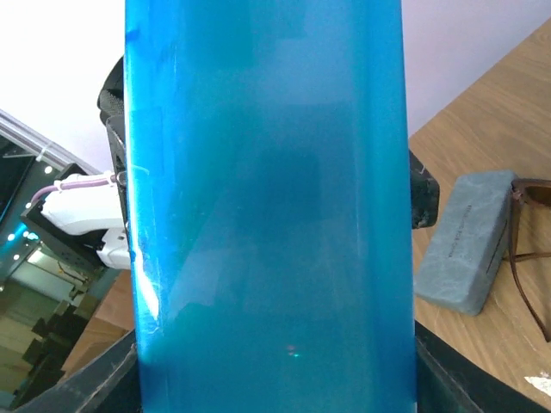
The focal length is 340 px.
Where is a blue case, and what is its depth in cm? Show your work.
Position in the image: (270, 208)
Edge pixels: (129, 210), (410, 202)
Size in the image = sqrt((410 - 129)^2 + (210 - 202)^2) = 281 px
Actual size: about 5.1 cm
Depth = focal length * actual size / size in the image = 340 * 5.1 / 281 = 6.2 cm
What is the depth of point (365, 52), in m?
0.061
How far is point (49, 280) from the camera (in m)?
2.794
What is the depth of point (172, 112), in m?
0.059
